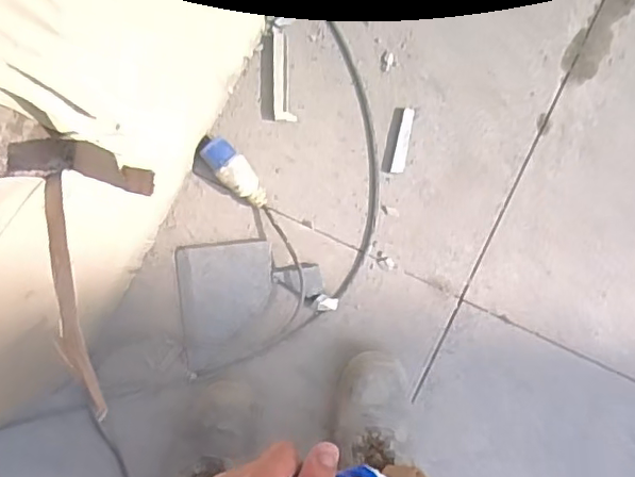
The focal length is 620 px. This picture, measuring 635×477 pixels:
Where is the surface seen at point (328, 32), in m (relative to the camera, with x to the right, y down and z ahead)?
(0.016, -0.306, 0.929)

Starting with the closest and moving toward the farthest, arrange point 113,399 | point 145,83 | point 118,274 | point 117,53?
point 117,53 < point 145,83 < point 118,274 < point 113,399

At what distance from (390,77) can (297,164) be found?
190 mm

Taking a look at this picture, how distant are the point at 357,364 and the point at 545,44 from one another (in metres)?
0.550

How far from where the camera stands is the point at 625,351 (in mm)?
957

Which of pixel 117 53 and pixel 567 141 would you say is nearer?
pixel 117 53

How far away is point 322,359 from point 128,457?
0.333 m

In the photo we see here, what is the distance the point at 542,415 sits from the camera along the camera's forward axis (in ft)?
3.162

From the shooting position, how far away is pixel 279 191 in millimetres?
937

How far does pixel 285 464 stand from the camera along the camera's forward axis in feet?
1.285

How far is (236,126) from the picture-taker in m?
0.929

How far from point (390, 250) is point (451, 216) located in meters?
0.105

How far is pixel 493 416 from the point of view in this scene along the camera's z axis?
0.965 meters

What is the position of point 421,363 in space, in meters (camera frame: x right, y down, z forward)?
(0.157, 0.188, 0.949)

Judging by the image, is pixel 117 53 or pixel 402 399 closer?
pixel 117 53

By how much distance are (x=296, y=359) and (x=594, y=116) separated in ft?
1.888

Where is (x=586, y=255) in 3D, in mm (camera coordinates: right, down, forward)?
(404, 25, 958)

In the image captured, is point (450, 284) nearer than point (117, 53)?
No

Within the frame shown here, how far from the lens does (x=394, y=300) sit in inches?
37.14

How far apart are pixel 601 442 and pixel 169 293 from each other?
0.687 metres

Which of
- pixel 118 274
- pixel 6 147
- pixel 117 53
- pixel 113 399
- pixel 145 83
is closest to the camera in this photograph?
pixel 6 147

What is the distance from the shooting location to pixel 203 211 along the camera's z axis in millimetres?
931

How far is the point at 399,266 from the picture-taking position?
0.944 metres
